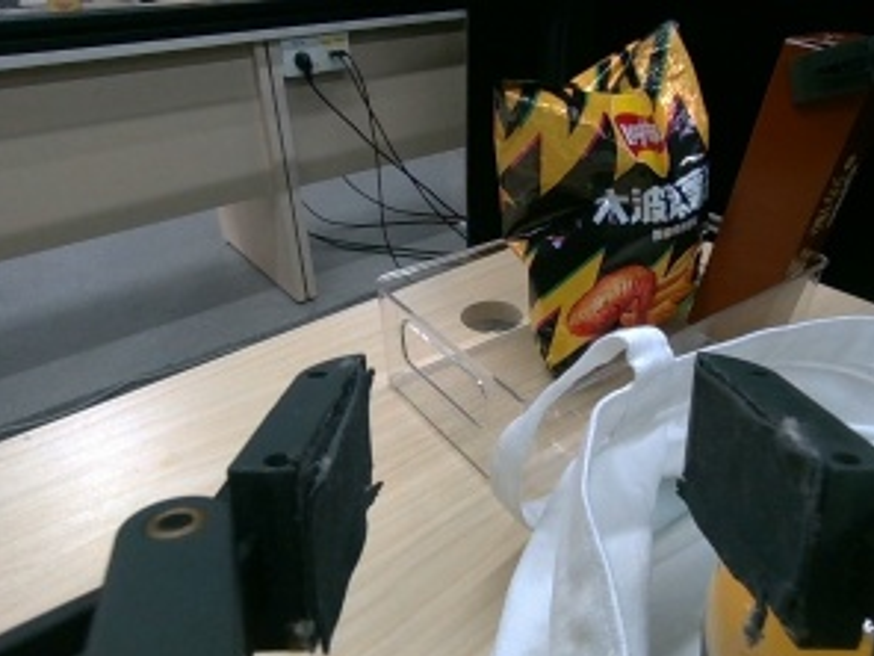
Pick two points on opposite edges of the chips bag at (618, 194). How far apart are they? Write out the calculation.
Physical size ≈ 13.1 cm
Edges: (503, 230), (706, 168)
Size in the image = √((706 − 503)² + (230 − 168)²) = 212 px
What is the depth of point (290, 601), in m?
0.073
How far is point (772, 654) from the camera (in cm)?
14.7
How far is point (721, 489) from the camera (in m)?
0.094
